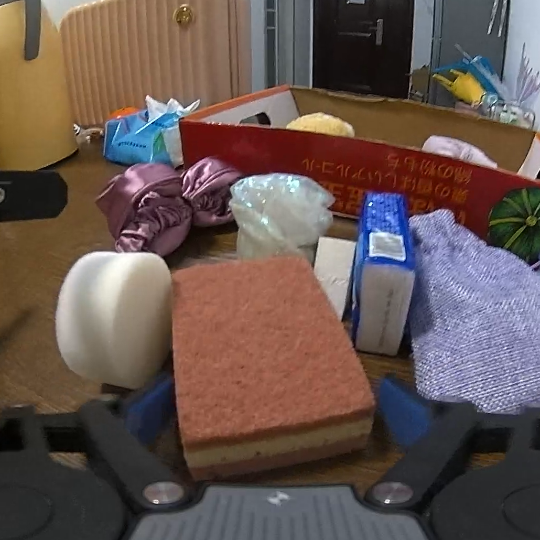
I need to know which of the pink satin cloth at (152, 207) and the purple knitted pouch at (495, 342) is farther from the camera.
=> pink satin cloth
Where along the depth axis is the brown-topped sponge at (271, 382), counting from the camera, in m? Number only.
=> 0.122
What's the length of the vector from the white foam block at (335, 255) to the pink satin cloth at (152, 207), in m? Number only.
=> 0.125
